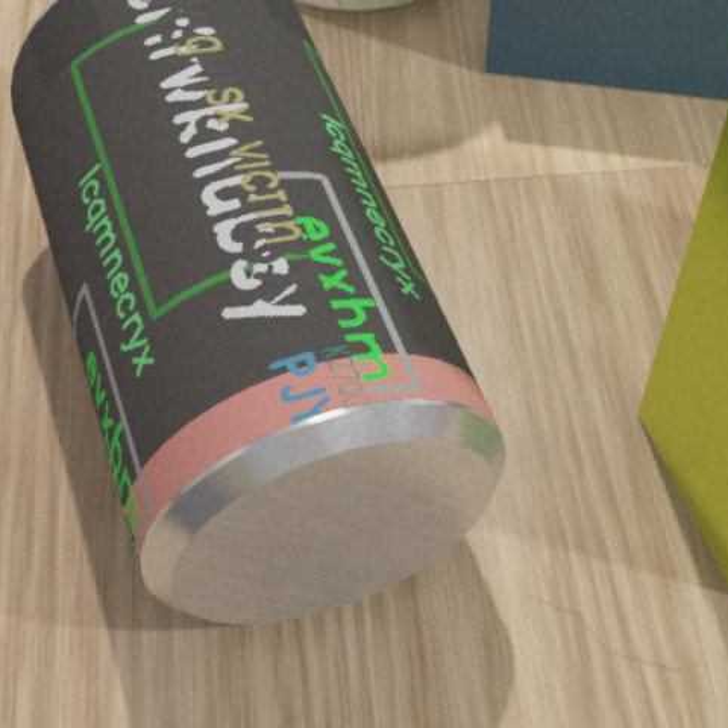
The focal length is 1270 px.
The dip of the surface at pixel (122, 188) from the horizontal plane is 30°.
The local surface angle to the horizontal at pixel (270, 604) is 90°.
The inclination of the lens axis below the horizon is 56°.
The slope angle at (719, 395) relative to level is 90°.
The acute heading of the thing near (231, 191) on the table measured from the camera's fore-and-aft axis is 17°.
